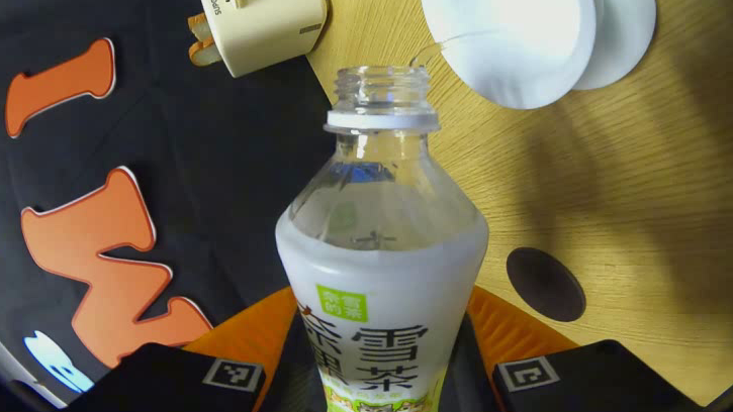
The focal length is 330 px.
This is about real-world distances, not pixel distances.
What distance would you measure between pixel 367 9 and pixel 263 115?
32.4cm

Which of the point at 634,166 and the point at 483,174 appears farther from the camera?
the point at 483,174

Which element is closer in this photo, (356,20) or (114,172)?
(356,20)

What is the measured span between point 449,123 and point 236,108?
39.9 centimetres

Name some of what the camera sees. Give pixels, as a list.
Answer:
- table [702, 186]
- teacup [515, 8]

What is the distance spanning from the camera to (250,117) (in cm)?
51.1

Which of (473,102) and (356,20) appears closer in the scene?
(473,102)

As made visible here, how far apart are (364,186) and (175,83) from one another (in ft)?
1.803

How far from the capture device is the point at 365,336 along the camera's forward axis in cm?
8.7

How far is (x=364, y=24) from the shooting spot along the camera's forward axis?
0.927 ft

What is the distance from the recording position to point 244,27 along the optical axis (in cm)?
31.3

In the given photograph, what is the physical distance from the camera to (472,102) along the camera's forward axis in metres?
0.215

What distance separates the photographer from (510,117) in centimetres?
18.9

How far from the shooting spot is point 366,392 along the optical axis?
4.21 inches

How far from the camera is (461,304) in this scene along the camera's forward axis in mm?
93

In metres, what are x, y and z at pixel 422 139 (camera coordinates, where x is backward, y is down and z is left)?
(-0.086, -0.020, -0.015)

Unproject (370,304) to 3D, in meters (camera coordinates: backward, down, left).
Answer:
(-0.080, 0.029, -0.001)

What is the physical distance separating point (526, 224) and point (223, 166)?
45.1cm
